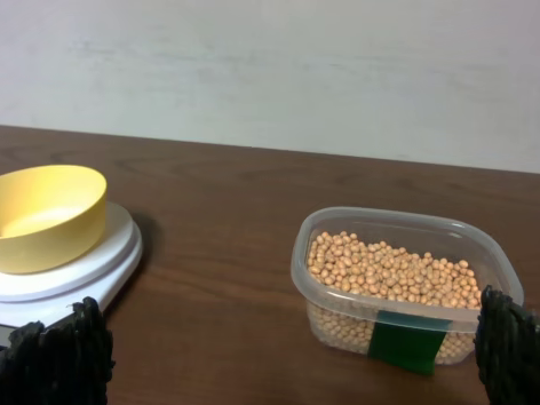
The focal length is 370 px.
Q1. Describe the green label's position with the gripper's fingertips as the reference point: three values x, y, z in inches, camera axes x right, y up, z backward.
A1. 3.3, -2.5, -6.4

